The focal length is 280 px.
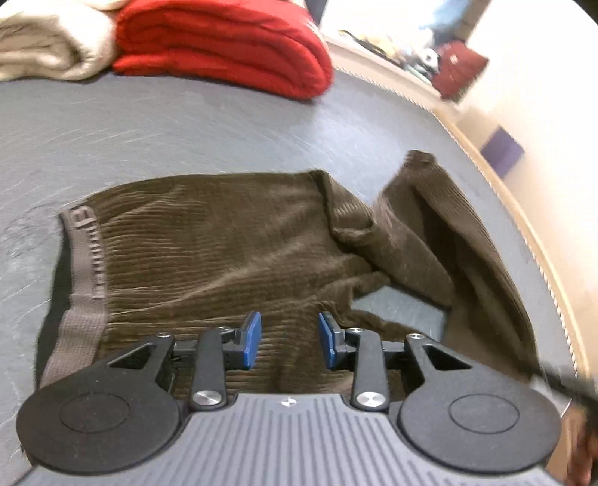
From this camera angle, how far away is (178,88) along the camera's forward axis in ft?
1.567

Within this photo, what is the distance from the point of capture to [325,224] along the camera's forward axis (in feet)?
1.167

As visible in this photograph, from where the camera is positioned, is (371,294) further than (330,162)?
No

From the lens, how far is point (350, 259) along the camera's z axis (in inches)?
12.88

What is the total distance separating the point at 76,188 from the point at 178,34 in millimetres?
473

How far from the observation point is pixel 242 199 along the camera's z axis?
1.081 feet

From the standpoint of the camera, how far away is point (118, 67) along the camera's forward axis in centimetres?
42.8

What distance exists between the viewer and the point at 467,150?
106.2 centimetres

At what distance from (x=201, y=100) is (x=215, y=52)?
0.608 feet

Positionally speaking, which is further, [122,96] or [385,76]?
[385,76]

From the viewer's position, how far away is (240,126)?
459 millimetres

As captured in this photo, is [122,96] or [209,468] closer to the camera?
[209,468]

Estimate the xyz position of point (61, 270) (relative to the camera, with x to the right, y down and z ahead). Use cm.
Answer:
(-19.9, 1.4, 19.0)

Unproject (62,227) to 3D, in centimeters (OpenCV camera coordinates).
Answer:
(-21.8, -2.7, 20.8)

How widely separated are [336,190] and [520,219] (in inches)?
37.51

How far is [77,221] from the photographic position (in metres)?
0.213

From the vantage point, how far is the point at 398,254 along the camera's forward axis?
343mm

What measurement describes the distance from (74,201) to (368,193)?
0.452 m

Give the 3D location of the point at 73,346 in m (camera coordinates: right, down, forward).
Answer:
(-0.157, 0.068, 0.155)

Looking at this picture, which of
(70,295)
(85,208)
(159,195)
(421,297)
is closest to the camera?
(70,295)

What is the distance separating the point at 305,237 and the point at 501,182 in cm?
113.7

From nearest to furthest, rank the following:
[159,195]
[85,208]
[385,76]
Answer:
[85,208] → [159,195] → [385,76]

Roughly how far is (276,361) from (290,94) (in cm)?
63.8
